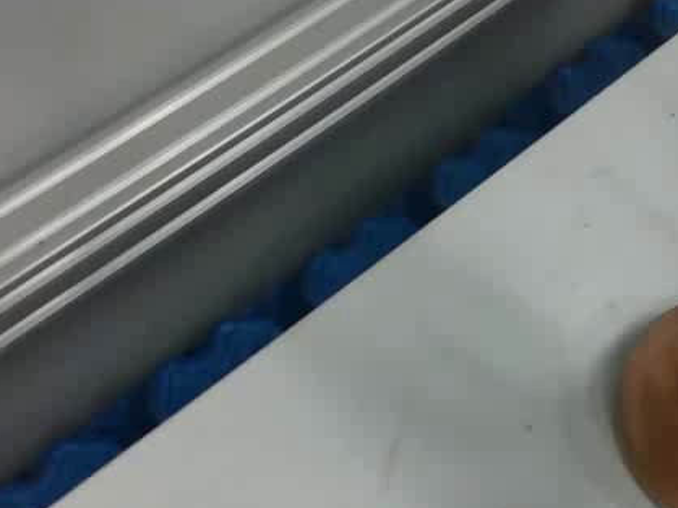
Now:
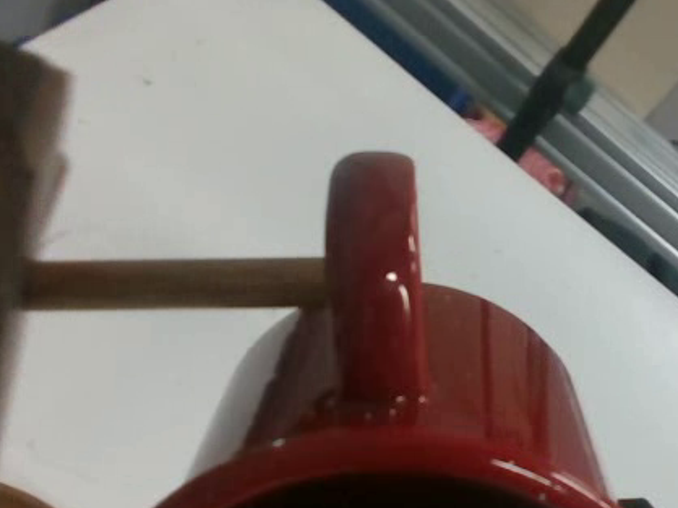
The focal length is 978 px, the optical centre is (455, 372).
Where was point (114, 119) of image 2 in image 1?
out of view
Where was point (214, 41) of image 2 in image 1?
out of view
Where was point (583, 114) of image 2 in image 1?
out of view
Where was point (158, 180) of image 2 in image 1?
out of view
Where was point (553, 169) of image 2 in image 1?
out of view
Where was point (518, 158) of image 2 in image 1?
out of view
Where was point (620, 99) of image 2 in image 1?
out of view
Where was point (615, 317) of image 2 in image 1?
out of view
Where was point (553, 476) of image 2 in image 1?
out of view
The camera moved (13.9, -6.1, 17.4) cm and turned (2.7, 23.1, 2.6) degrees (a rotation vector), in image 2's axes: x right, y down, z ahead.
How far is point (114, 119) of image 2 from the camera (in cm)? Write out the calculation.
In image 1: out of view, so can't triangulate
Depth by eye ~ 56.5 cm
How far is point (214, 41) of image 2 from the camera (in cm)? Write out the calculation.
In image 1: out of view, so can't triangulate
Depth by eye ~ 65.7 cm
